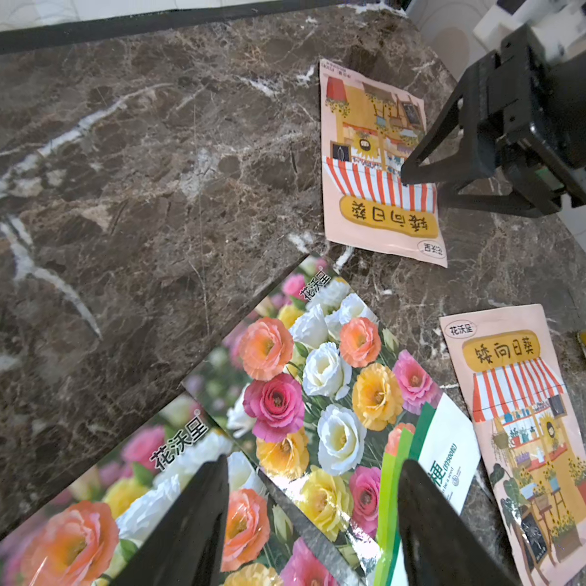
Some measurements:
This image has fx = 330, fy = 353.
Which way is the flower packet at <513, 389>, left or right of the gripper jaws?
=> Right
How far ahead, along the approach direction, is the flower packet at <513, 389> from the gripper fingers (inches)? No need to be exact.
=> 5 in
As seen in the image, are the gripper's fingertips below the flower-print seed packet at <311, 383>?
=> Yes
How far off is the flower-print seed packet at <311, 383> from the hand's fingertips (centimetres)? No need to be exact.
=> 10 cm
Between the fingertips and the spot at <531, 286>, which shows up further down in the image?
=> The fingertips
